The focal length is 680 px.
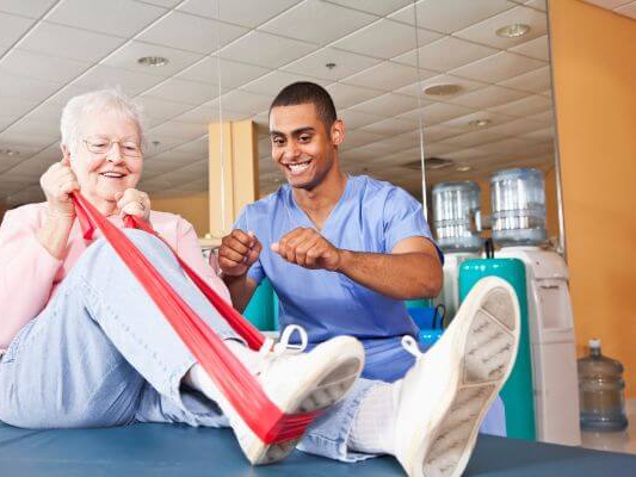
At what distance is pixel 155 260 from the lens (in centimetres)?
122

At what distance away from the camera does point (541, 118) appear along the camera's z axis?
4.87m

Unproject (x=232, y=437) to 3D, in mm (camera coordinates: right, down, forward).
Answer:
(-169, 391, 1341)

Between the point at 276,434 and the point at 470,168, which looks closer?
the point at 276,434

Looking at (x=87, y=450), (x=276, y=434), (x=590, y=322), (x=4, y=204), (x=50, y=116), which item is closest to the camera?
(x=276, y=434)

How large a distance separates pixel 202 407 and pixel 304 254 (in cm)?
40

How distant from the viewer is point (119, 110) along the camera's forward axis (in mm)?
1741

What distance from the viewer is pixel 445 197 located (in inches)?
202

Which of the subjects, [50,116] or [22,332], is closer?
[22,332]

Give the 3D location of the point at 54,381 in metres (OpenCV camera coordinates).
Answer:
(-0.51, 0.28, 1.31)

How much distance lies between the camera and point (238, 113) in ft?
20.0

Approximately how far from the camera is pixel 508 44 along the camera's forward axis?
16.3ft

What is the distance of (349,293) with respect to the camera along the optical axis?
1.83m

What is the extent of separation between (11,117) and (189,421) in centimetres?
578

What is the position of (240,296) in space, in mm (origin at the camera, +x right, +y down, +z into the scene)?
(-218, 163, 1915)

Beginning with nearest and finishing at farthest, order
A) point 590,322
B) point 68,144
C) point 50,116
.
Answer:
point 68,144 < point 590,322 < point 50,116

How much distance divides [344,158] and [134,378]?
5995 mm

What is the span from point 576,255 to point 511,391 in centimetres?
147

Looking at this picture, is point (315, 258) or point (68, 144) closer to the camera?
point (315, 258)

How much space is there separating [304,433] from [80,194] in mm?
710

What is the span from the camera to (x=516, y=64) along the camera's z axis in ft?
17.1

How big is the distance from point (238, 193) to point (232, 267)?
4158 millimetres

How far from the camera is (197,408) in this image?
1.18 metres
